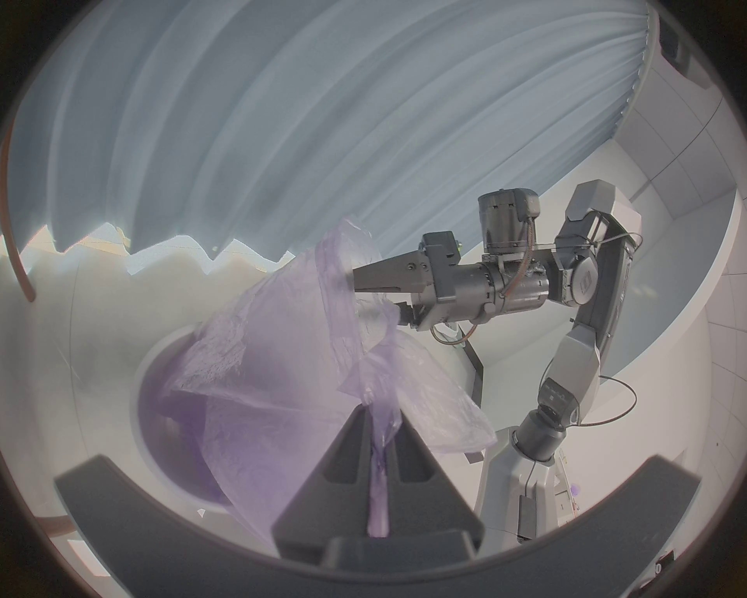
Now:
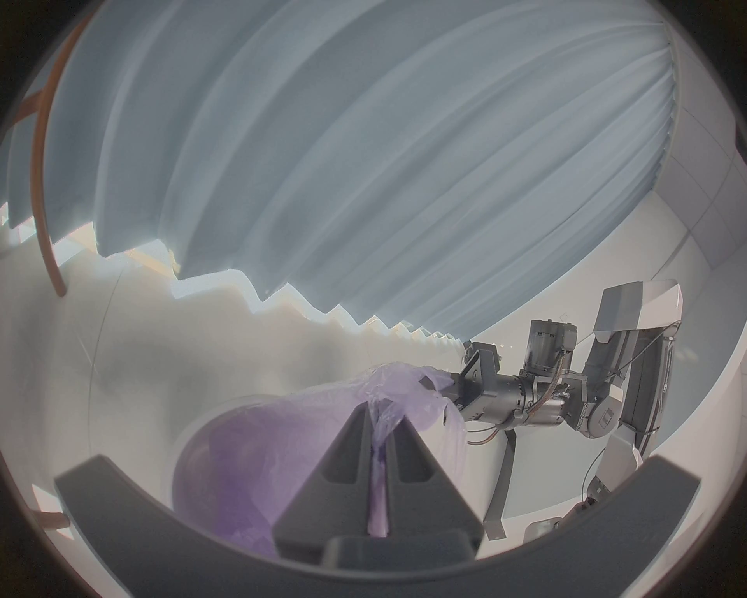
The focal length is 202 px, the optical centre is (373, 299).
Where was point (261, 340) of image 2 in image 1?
[218, 295]
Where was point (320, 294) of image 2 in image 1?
[267, 243]
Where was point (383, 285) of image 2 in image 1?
[330, 227]
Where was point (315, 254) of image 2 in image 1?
[257, 205]
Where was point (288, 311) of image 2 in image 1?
[240, 266]
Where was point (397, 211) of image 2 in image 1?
[329, 150]
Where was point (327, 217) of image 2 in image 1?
[258, 164]
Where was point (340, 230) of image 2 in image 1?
[277, 177]
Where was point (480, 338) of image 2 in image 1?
hidden
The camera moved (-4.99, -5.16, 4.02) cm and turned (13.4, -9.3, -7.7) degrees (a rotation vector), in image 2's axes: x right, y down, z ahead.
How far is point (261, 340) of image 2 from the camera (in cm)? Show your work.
In image 1: (218, 295)
Lens distortion: too large to triangulate
Estimated depth ≈ 48.7 cm
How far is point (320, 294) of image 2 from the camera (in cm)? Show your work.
In image 1: (267, 243)
Lens distortion: too large to triangulate
Estimated depth ≈ 64.5 cm
